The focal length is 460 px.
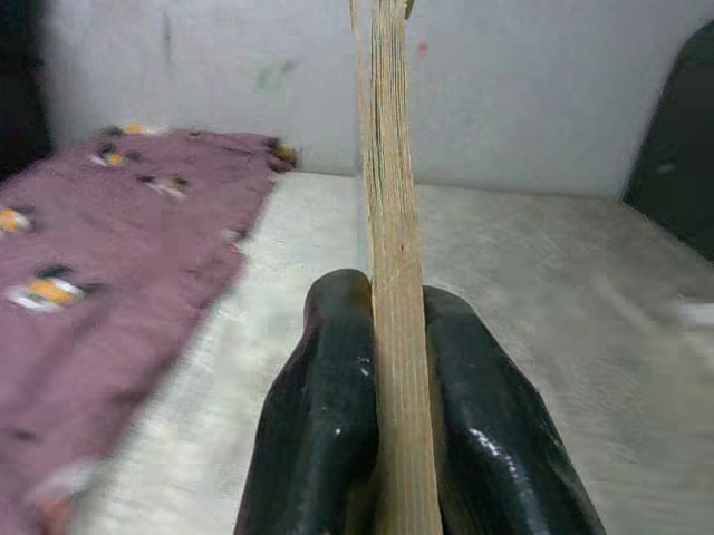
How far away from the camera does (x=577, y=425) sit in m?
0.607

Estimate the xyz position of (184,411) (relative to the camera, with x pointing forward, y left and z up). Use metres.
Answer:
(0.567, 0.221, -0.184)

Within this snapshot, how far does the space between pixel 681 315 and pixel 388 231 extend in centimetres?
91.4

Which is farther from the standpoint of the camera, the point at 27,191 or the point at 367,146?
the point at 27,191

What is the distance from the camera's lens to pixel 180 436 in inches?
21.07

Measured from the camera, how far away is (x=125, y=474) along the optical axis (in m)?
0.488

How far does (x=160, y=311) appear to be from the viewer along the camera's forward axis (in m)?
0.704

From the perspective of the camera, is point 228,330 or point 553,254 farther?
point 553,254

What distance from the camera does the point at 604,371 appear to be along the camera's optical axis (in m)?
0.714

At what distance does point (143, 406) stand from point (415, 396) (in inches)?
23.04

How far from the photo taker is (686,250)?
1136 mm

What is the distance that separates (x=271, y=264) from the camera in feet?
2.944

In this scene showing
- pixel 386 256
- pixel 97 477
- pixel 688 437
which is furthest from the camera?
pixel 688 437

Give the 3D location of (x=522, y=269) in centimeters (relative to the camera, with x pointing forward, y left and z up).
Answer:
(98.3, -34.9, -0.8)

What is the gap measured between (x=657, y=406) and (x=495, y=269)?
397 mm

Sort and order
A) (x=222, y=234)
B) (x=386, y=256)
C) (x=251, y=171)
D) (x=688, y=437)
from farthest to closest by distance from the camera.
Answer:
(x=251, y=171)
(x=222, y=234)
(x=688, y=437)
(x=386, y=256)

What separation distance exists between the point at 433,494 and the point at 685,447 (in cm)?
70.4

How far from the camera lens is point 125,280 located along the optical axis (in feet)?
2.549

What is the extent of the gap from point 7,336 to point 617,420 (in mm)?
857

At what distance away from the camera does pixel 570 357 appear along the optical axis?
73.6 cm

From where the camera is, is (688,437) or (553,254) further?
(553,254)

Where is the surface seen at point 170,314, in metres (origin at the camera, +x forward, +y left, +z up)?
(0.699, 0.295, -0.076)

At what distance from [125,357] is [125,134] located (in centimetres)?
95.8
